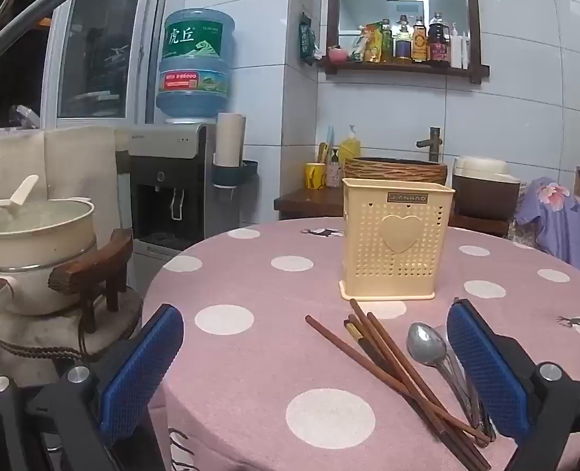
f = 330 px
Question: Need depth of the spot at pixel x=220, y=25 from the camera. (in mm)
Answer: Close to 929 mm.

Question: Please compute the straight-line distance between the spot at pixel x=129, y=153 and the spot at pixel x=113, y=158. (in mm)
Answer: Best guess: 62 mm.

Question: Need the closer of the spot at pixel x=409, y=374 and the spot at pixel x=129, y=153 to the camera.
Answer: I'd say the spot at pixel x=409, y=374.

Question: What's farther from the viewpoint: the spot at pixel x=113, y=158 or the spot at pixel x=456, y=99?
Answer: The spot at pixel x=456, y=99 is more distant.

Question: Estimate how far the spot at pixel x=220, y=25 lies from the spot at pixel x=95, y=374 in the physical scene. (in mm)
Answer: Roughly 1150 mm in a straight line.

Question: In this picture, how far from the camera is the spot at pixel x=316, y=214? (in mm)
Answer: That's 1099 mm.

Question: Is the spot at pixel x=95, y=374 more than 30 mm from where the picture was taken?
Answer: Yes

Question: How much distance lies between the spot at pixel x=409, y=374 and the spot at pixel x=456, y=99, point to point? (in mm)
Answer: Roughly 1336 mm.

